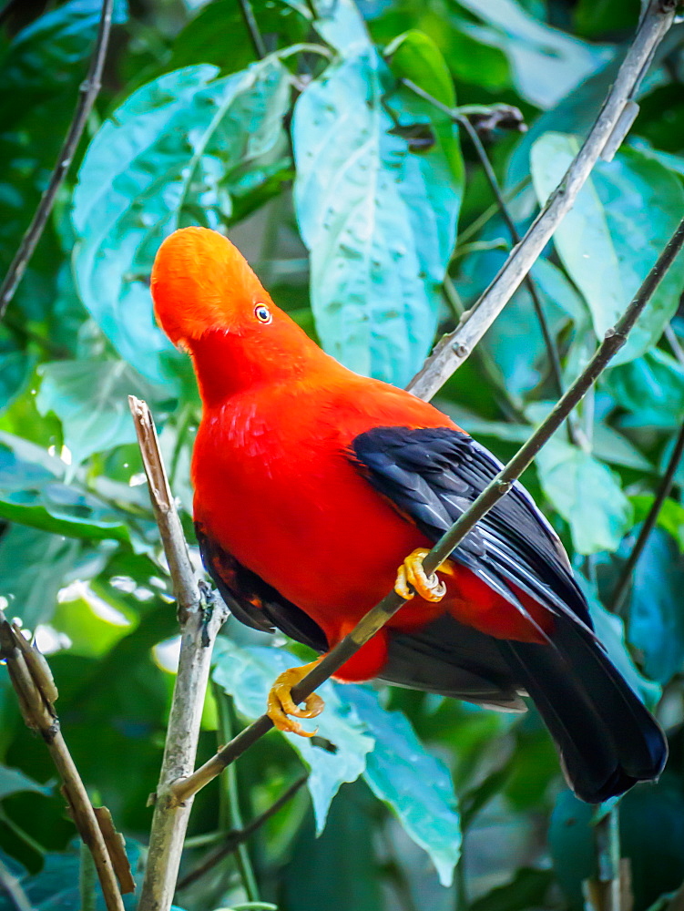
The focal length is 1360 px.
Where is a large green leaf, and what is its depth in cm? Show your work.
Position in the image: (372, 219)
Edge pixels: (347, 49), (396, 383)
Span in pixels = sqrt((396 - 347)^2 + (383 - 49)^2) = 338 px
Real span: about 16.1 cm
Depth = focal length * real span / span in pixels = 1360 * 16.1 / 338 = 64.8 cm
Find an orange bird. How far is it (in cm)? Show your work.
Position in the image: (365, 510)
Edge pixels: (151, 282), (629, 783)
Span in pixels = sqrt((629 - 151)^2 + (783 - 282)^2) = 692 px
Real span: about 27.1 cm
Depth = focal length * real span / span in pixels = 1360 * 27.1 / 692 = 53.3 cm
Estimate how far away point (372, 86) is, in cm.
70.4
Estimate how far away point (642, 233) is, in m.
0.648
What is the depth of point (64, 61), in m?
0.891
